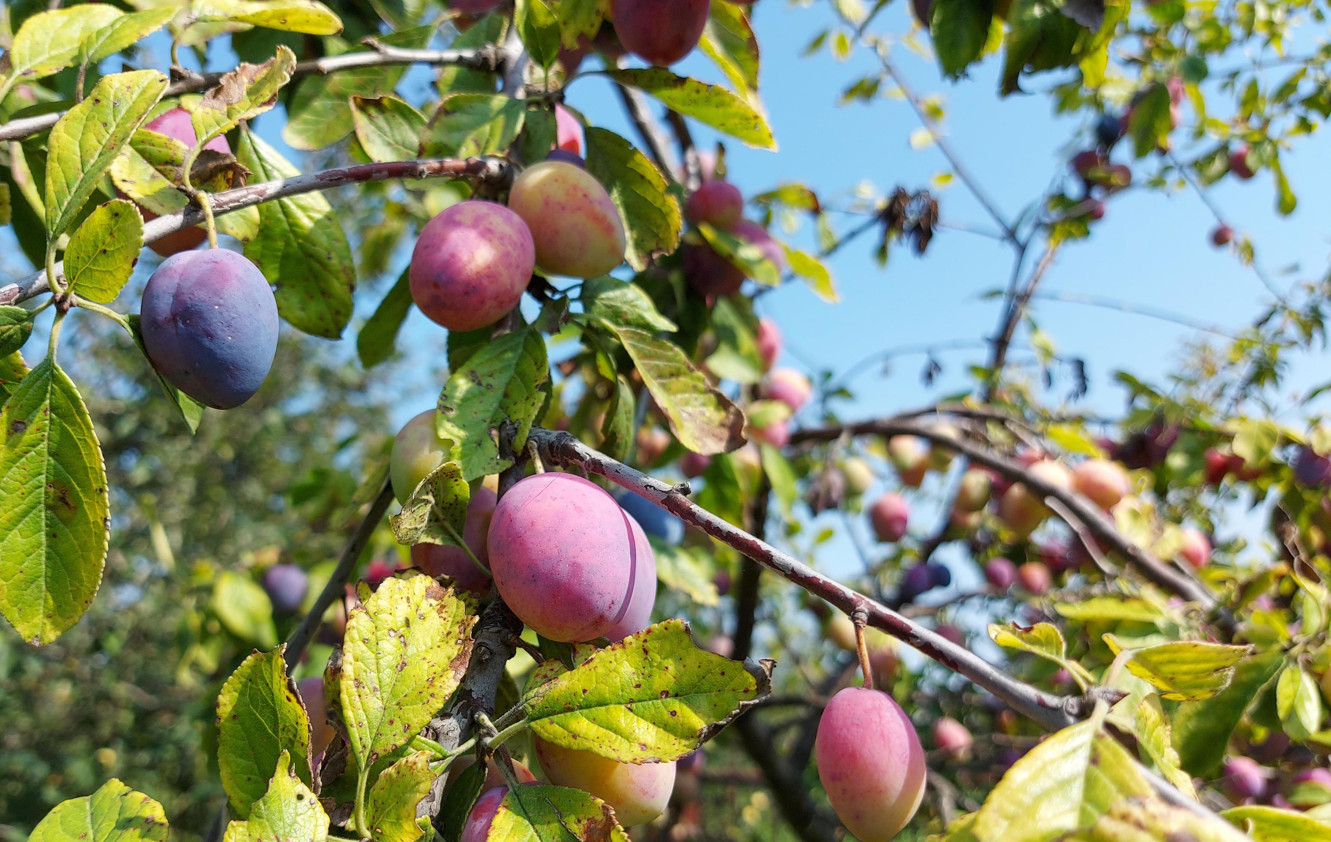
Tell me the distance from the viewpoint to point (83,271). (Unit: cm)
21

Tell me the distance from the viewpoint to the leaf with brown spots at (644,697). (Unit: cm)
21

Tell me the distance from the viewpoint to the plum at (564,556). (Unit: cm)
22

